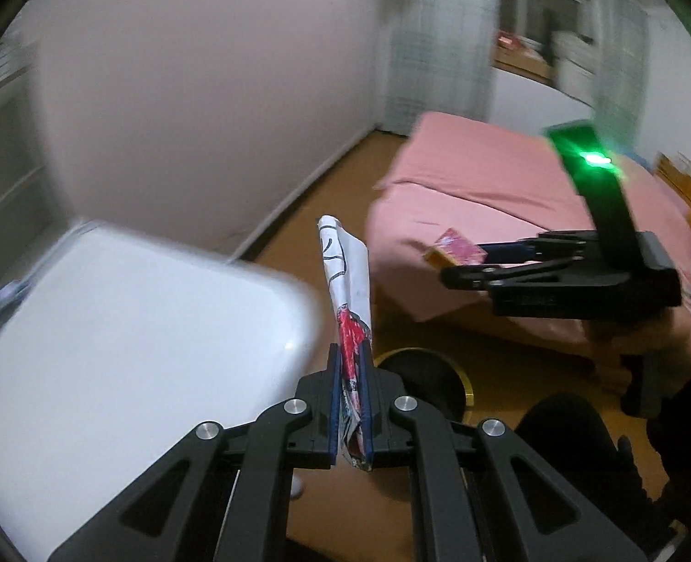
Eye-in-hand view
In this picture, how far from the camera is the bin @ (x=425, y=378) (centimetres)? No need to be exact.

About 68 centimetres.

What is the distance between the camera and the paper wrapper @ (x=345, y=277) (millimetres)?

About 147 millimetres.

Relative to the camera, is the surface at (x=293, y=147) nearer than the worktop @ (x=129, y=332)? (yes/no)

No.

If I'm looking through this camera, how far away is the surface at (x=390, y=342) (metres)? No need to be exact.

About 0.92 metres.

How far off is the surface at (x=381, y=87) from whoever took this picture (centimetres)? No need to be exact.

About 226 centimetres.

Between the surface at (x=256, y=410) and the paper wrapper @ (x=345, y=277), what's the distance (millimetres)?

About 90 millimetres.

